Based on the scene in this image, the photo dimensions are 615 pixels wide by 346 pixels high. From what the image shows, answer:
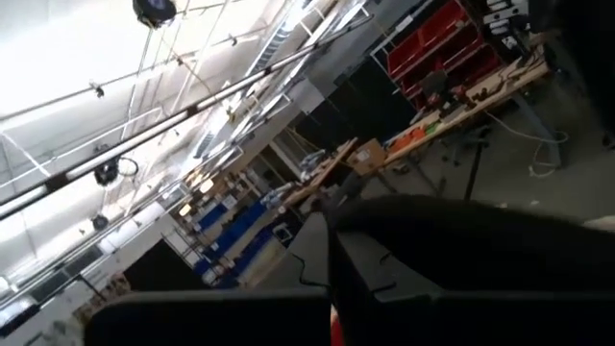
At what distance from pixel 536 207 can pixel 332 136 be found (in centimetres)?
307.5

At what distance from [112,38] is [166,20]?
56.1 cm

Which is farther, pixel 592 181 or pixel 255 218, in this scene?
pixel 255 218

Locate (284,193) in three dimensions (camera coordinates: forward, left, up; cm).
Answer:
(450.9, 36.0, -25.3)

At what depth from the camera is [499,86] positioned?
8.226ft

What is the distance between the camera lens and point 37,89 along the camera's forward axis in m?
2.32

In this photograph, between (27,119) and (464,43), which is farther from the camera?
(464,43)

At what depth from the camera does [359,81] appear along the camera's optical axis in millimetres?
4768

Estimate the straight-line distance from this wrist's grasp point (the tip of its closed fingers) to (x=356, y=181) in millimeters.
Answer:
3731

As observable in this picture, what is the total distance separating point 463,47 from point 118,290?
5096 millimetres

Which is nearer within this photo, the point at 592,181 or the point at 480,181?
the point at 592,181

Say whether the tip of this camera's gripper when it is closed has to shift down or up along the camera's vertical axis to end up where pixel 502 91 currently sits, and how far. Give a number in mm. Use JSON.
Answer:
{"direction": "up", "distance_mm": 673}

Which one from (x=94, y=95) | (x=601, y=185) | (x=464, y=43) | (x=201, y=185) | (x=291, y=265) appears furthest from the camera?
(x=201, y=185)

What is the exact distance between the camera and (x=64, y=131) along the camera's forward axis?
2.94 meters

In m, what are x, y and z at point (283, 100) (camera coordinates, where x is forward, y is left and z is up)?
(5.044, 0.419, 1.227)

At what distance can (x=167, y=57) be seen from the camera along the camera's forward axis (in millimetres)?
3235

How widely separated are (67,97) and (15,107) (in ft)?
1.20

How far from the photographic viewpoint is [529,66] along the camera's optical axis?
2.36m

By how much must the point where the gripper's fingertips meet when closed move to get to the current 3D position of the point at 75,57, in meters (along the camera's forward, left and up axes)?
(2.237, 1.798, 0.927)

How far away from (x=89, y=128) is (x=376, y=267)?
12.848 feet

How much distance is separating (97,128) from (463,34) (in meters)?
4.27

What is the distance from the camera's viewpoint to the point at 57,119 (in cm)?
273.4

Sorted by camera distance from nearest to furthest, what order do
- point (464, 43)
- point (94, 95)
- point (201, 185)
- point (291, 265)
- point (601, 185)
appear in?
1. point (291, 265)
2. point (601, 185)
3. point (94, 95)
4. point (464, 43)
5. point (201, 185)

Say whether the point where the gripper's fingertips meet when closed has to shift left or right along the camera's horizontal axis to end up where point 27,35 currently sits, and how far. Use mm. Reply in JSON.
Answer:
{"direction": "left", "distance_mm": 1780}

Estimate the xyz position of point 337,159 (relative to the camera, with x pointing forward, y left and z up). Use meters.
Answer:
(4.116, -0.369, 0.226)

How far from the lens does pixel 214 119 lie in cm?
494.6

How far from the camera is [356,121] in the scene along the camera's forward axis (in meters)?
4.80
